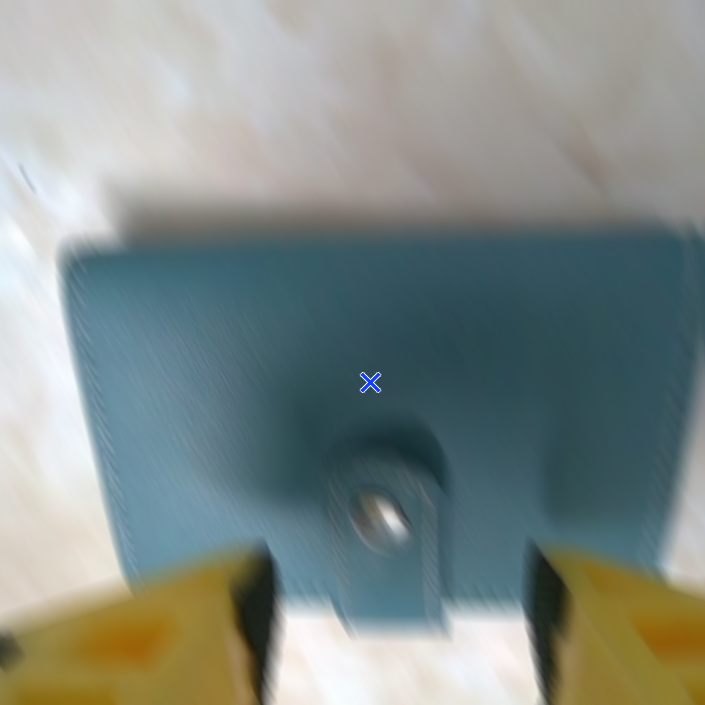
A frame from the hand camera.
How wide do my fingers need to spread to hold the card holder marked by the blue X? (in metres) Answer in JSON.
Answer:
{"answer_m": 0.104}
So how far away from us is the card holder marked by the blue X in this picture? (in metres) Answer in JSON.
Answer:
{"answer_m": 0.096}
